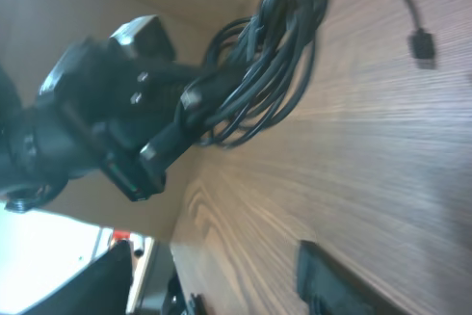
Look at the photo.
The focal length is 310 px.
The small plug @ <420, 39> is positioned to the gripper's right.
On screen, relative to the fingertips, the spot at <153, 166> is higher.
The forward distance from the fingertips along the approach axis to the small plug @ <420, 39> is 8.2in.
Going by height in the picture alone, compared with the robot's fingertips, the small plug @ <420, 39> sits higher.
